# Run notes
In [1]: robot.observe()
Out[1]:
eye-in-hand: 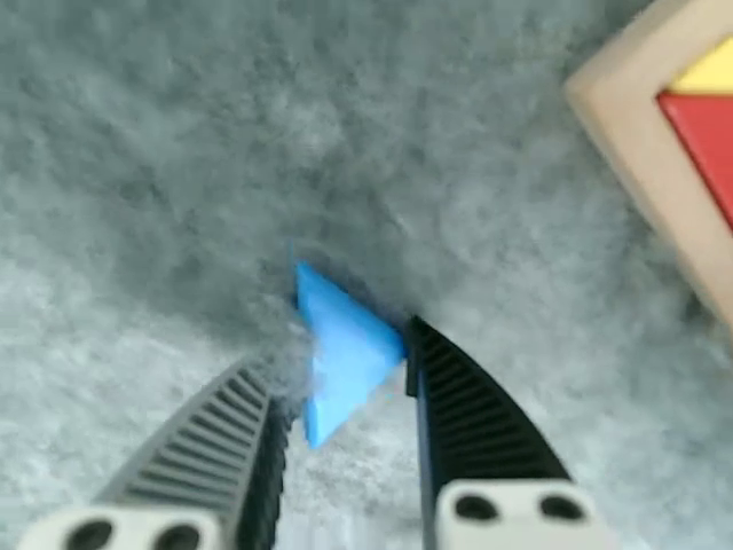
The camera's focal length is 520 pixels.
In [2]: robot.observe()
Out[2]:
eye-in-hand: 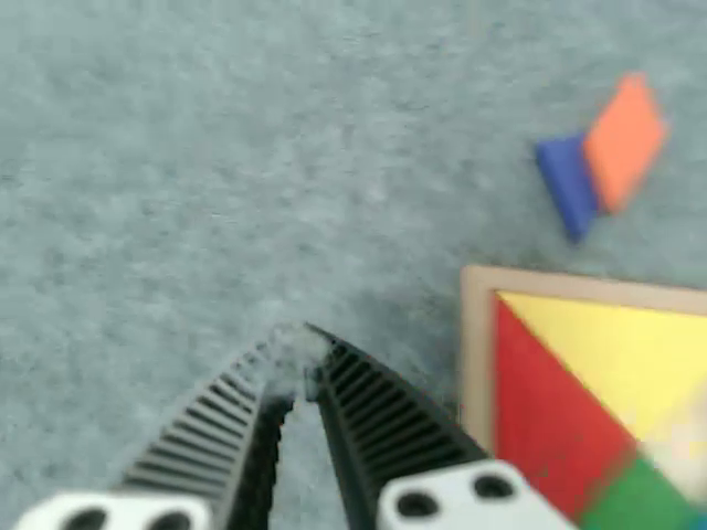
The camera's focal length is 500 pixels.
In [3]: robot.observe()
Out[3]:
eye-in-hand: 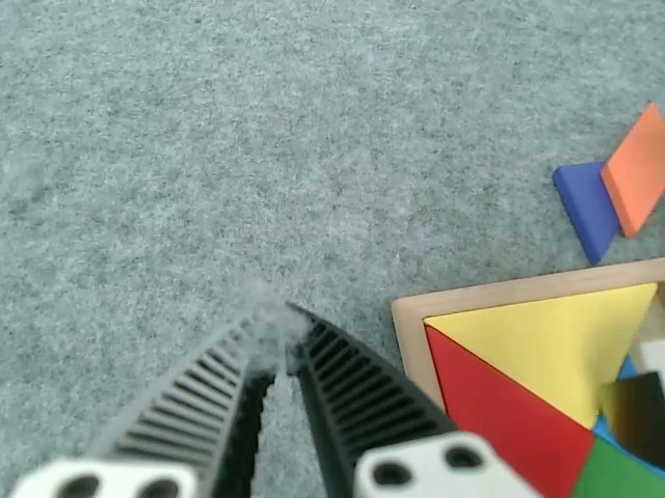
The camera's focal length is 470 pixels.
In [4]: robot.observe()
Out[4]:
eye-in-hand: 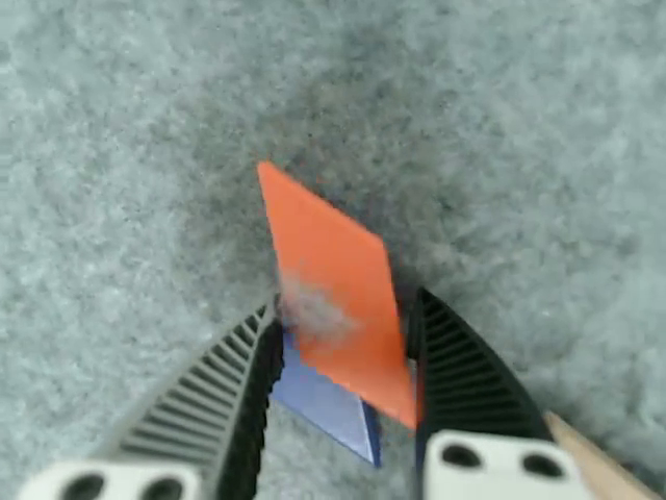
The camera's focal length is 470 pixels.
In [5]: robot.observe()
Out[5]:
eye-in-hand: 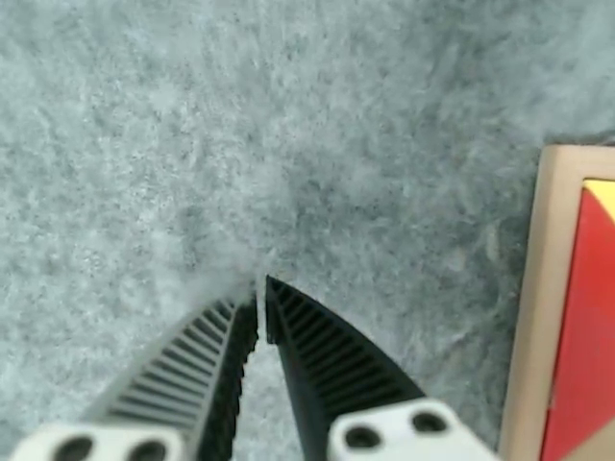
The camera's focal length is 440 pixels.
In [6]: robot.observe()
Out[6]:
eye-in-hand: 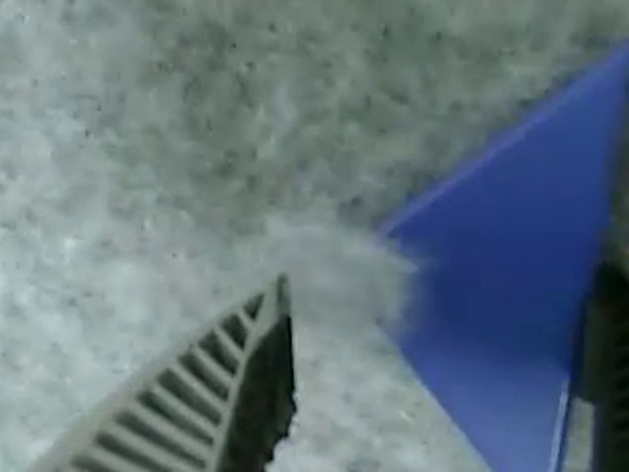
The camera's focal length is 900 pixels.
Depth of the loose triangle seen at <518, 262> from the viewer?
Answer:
Roughly 11.4 cm.
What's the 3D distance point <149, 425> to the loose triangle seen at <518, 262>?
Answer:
Roughly 4.9 cm.
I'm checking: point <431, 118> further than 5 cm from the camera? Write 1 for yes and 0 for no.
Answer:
1
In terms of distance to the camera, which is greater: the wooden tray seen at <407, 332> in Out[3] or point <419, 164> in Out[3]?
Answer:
Point <419, 164> in Out[3].
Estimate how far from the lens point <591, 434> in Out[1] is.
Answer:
Roughly 14.1 cm.
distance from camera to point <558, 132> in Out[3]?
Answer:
Roughly 23.0 cm.
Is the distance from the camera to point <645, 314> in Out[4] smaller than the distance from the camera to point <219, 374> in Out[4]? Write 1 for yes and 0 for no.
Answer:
0
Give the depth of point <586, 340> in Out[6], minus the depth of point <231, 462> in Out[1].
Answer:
2.5 cm.
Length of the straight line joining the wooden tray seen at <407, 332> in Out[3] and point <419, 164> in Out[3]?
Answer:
Roughly 8.1 cm.
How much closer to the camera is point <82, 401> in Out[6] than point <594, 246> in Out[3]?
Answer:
4.7 cm.
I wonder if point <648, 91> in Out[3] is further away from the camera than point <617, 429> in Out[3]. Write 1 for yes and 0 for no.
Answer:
1
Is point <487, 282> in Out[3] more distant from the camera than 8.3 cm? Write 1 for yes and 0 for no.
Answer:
1
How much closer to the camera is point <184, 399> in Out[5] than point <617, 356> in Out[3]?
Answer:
8.9 cm.
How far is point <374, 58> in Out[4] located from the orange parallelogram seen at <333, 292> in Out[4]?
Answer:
Roughly 5.7 cm.
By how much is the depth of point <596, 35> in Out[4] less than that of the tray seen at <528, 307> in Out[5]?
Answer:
2.4 cm.
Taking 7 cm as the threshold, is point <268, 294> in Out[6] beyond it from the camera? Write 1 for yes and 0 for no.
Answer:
1
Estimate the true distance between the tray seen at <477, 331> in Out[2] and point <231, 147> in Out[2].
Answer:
Roughly 12.0 cm.
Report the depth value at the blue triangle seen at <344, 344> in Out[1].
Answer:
Roughly 10.3 cm.
